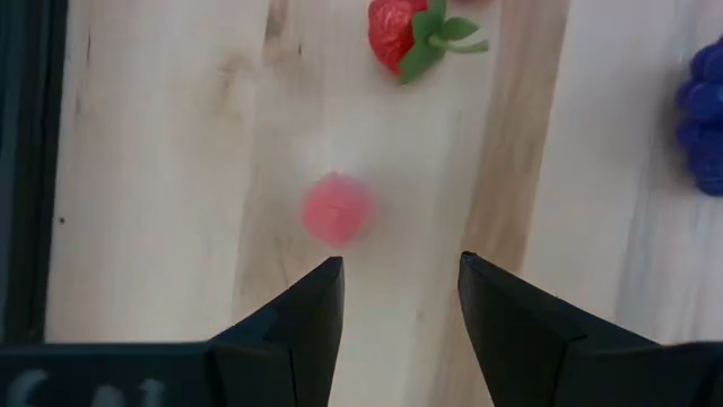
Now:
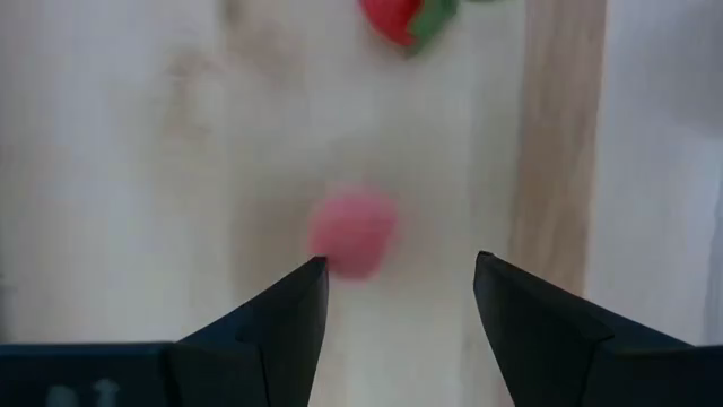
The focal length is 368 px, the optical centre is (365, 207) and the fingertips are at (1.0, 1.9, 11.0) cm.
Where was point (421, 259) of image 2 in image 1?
[390, 240]
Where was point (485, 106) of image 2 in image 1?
[456, 130]
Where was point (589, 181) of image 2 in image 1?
[532, 196]
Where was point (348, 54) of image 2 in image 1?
[357, 77]
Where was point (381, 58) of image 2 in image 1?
[381, 84]
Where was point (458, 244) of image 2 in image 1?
[420, 231]
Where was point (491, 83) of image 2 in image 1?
[463, 113]
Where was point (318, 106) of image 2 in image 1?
[329, 113]
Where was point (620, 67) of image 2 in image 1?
[564, 113]
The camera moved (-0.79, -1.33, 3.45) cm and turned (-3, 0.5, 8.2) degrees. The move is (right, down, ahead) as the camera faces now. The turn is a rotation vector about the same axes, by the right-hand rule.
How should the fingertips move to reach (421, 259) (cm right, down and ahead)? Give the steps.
In image 1: (390, 240)
Lens distortion: small
Corrected for the turn = (390, 240) rotated by (3, -0.5, -8.2) degrees = (390, 217)
Disparity in y = 217 - 259 = -42 px
Pixels from centre = 217 - 207 = 10 px
Depth = (focal length · move down - pixels from centre · move ahead) / disparity = (368 · (-1.33) - 10 · 3.45) / (-42) = (-489.44 - 34.5) / (-42) = -523.94 / (-42) = 12.5 cm
Right of the camera = (x - centre x) · depth / focal length = (421 - 365) · 12.5 / 368 = 1.9 cm
Down from the camera = (y - centre y) · depth / focal length = (259 - 207) · 12.5 / 368 = 1.8 cm
Offset = (right, down, depth) - fingertips = (1.9, 1.8, 12.5) - (1.0, 1.9, 11.0) = (0.9, -0.1, 1.5) cm
Between the fingers? no
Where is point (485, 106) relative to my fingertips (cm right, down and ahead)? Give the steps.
In image 1: (456, 130)
Lens distortion: small
Corrected for the turn = (456, 130) rotated by (3, -0.5, -8.2) degrees = (440, 98)
Disparity in x = 440 - 485 = -45 px
Pixels from centre = 440 - 365 = 75 px
Depth = (focal length · move right - pixels from centre · move ahead) / disparity = (368 · (-0.79) - 75 · 3.45) / (-45) = (-290.72 - 258.75) / (-45) = -549.47 / (-45) = 12.2 cm
Right of the camera = (x - centre x) · depth / focal length = (485 - 365) · 12.2 / 368 = 4.0 cm
Down from the camera = (y - centre y) · depth / focal length = (106 - 207) · 12.2 / 368 = -3.3 cm
Offset = (right, down, depth) - fingertips = (4.0, -3.3, 12.2) - (1.0, 1.9, 11.0) = (3.0, -5.2, 1.2) cm
Between the fingers? no
